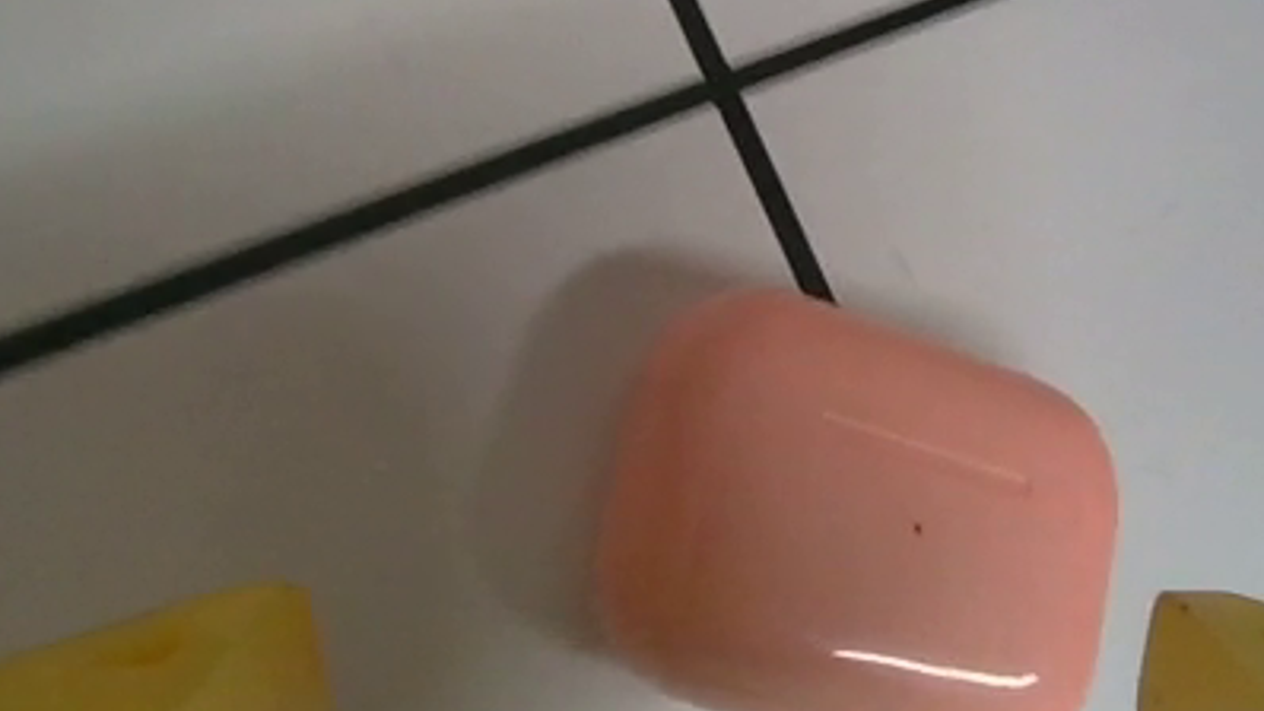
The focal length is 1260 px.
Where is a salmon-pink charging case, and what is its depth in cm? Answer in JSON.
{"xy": [855, 544], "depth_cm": 12.8}
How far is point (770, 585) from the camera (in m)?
0.125
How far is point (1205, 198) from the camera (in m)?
0.185
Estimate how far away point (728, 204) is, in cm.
15.5
